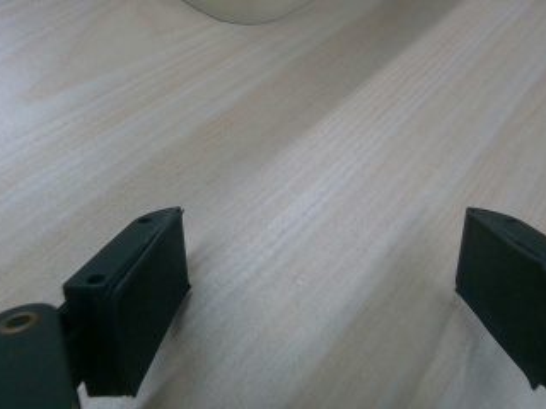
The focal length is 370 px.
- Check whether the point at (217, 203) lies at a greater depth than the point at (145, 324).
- Yes.
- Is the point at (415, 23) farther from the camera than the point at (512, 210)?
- Yes.
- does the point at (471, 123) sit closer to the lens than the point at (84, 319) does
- No.
